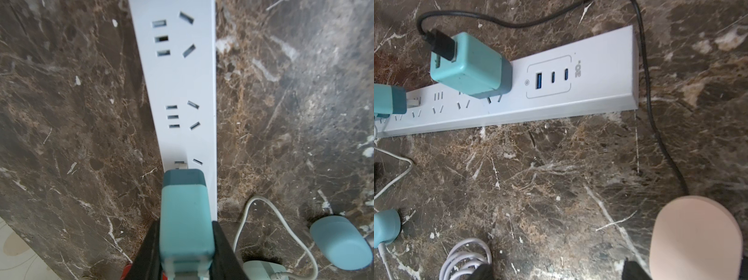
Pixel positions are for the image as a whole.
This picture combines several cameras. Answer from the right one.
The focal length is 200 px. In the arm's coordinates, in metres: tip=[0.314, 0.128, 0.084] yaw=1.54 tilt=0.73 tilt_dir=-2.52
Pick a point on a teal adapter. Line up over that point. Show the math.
Teal adapter: at (376, 101)
Going straight down, the gripper lands at: (604, 235)
Error right in the image ≈ -0.201 m
Error up in the image ≈ 0.109 m
Image right, in the arm's axes = (cos(yaw), sin(yaw)) = (cos(1.54), sin(1.54)) = (0.031, 1.000)
Image up, in the arm's axes = (-sin(yaw), cos(yaw)) = (-1.000, 0.031)
Move = error right × image right + error up × image up = -0.201 × (0.031, 1.000) + 0.109 × (-1.000, 0.031) = (-0.115, -0.198) m
Target = tip + move = (0.314, 0.128) + (-0.115, -0.198) = (0.199, -0.070) m
Length of the move = √((-0.115)² + (-0.198)²) = 0.229 m
Lined up before the move (within 0.02 m)? 0.229 ≥ 0.02, so no
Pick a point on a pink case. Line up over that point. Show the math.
Pink case: at (696, 257)
Going straight down, the gripper lands at: (604, 235)
Error right in the image ≈ 0.057 m
Error up in the image ≈ 0.003 m
Image right, in the arm's axes = (cos(yaw), sin(yaw)) = (cos(1.54), sin(1.54)) = (0.031, 1.000)
Image up, in the arm's axes = (-sin(yaw), cos(yaw)) = (-1.000, 0.031)
Move = error right × image right + error up × image up = 0.057 × (0.031, 1.000) + 0.003 × (-1.000, 0.031) = (-0.001, 0.057) m
Target = tip + move = (0.314, 0.128) + (-0.001, 0.057) = (0.313, 0.185) m
Length of the move = √((-0.001)² + 0.057²) = 0.057 m
Lined up before the move (within 0.02 m)? 0.057 ≥ 0.02, so no
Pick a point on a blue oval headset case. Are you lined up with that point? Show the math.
Blue oval headset case: at (381, 227)
Going straight down, the gripper lands at: (604, 235)
Error right in the image ≈ -0.305 m
Error up in the image ≈ -0.024 m (measured parallel to the ground, though from here the point appears above the landing spot)
Image right, in the arm's axes = (cos(yaw), sin(yaw)) = (cos(1.54), sin(1.54)) = (0.031, 1.000)
Image up, in the arm's axes = (-sin(yaw), cos(yaw)) = (-1.000, 0.031)
Move = error right × image right + error up × image up = -0.305 × (0.031, 1.000) + (-0.024) × (-1.000, 0.031) = (0.015, -0.306) m
Target = tip + move = (0.314, 0.128) + (0.015, -0.306) = (0.329, -0.178) m
Length of the move = √(0.015² + (-0.306)²) = 0.306 m
Lined up (within 0.02 m)? 0.306 ≥ 0.02, so no
